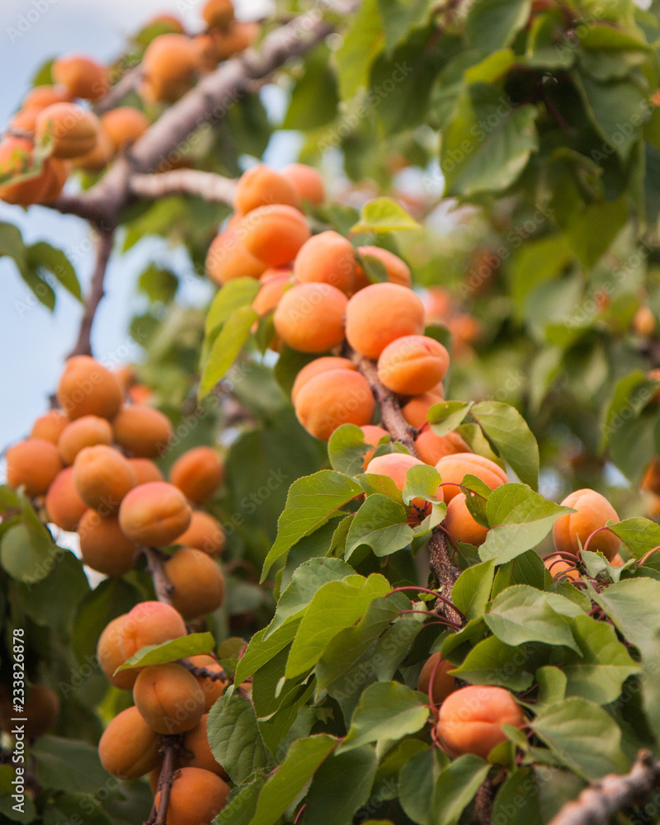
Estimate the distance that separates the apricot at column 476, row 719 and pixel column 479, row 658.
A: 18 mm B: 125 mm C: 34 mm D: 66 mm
C: 34 mm
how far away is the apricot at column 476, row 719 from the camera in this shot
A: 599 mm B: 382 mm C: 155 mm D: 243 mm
A: 599 mm
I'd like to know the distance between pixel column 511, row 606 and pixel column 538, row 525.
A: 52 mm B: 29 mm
A: 52 mm
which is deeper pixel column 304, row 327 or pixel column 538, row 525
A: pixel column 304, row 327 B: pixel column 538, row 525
A: pixel column 304, row 327
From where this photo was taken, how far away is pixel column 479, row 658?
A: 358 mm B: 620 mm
B: 620 mm
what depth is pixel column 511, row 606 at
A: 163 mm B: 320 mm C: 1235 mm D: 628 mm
D: 628 mm
